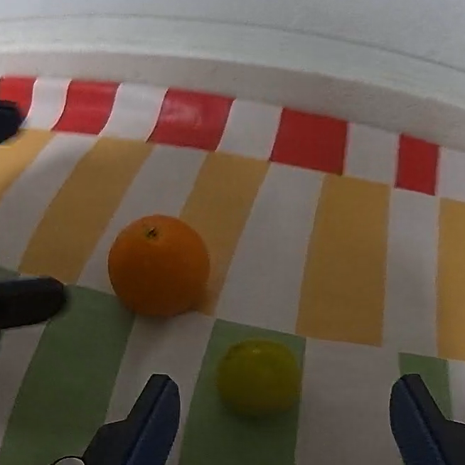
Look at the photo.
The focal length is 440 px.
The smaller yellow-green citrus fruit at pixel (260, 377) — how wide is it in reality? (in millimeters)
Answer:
29 mm
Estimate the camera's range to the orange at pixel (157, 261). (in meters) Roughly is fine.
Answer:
0.16 m
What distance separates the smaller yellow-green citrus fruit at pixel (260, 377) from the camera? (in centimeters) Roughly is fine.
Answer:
14 cm
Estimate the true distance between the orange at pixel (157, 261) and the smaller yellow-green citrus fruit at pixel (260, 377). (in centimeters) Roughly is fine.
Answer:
6 cm
